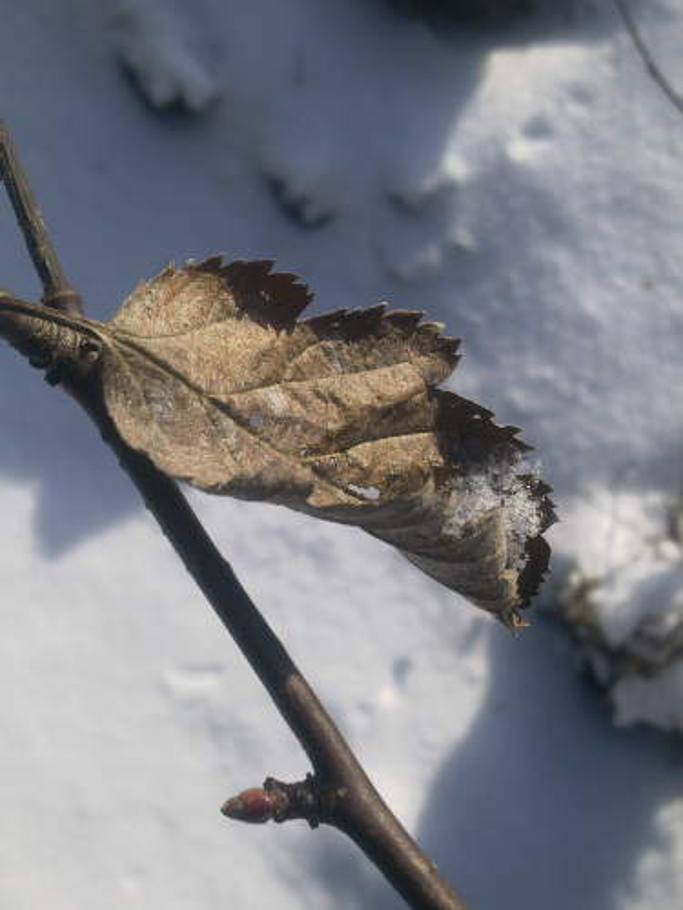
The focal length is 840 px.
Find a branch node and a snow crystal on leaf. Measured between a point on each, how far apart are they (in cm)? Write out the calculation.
Branch node: pixel (283, 801), depth: about 8.1 cm
Snow crystal on leaf: pixel (507, 495), depth: about 9.5 cm
Difference in the image plane: about 3.8 cm
Depth difference = 9.5 - 8.1 = 1.4 cm
Straight-line distance = sqrt(difference in the image plane^2 + depth difference^2) = sqrt(3.8^2 + 1.4^2) = 4.0 cm
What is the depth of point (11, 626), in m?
0.127
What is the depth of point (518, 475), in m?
0.096
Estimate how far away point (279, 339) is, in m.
0.090
